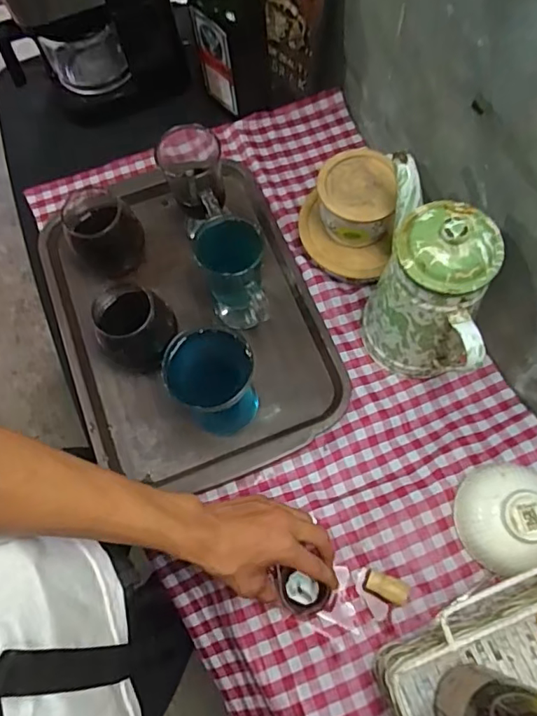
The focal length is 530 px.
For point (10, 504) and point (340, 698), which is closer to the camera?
point (10, 504)

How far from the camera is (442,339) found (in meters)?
0.552

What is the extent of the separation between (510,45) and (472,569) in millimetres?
479

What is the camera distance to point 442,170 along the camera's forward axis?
596mm

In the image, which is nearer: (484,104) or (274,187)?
(484,104)

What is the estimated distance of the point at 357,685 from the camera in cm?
49.2

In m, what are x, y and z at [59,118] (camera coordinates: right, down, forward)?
(-0.308, -0.353, 0.786)

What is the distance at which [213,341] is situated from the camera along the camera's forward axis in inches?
21.00

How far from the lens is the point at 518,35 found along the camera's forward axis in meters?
0.407

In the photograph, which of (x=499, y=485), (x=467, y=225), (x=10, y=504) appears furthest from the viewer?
(x=499, y=485)

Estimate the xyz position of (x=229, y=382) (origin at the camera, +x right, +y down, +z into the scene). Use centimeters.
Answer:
(-3.7, 2.4, 51.1)

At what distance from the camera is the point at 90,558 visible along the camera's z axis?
425mm

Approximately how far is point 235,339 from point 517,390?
1.091 ft

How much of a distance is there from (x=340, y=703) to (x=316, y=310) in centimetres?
42.0

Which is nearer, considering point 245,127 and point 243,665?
point 243,665

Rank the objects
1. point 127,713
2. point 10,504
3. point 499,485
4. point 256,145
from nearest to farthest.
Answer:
point 10,504 → point 127,713 → point 499,485 → point 256,145

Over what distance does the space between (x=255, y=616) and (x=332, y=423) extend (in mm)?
219

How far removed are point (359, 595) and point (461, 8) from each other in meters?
0.560

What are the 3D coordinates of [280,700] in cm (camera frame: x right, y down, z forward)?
(1.2, 32.6, 50.4)

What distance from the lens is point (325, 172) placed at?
61.5 cm

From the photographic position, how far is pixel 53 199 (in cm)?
75.1

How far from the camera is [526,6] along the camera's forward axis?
38.7 cm

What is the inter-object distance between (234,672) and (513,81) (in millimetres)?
623
